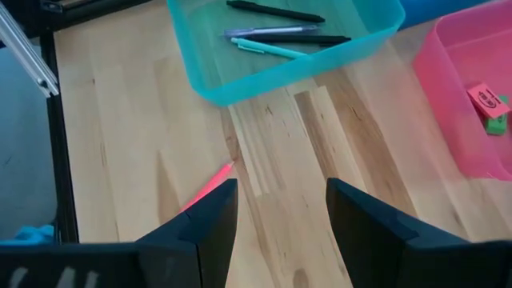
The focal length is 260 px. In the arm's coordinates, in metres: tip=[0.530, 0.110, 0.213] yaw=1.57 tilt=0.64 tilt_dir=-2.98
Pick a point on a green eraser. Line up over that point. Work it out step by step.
Green eraser: at (494, 124)
Spot straight below the gripper: (290, 207)
Offset right in the image ≈ 0.248 m
Offset up in the image ≈ 0.097 m
Image right, in the arm's axes = (cos(yaw), sin(yaw)) = (cos(1.57), sin(1.57)) = (0.001, 1.000)
Image up, in the arm's axes = (-sin(yaw), cos(yaw)) = (-1.000, 0.001)
Move = offset right * image right + offset up * image up = 0.248 * (0.001, 1.000) + 0.097 * (-1.000, 0.001) = (-0.097, 0.248) m
Goal = tip + move = (0.530, 0.110) + (-0.097, 0.248) = (0.433, 0.358) m
Length of the move = sqrt((-0.097)^2 + 0.248^2) = 0.266 m
Already lined up (within 0.02 m)? 0.266 >= 0.02, so no
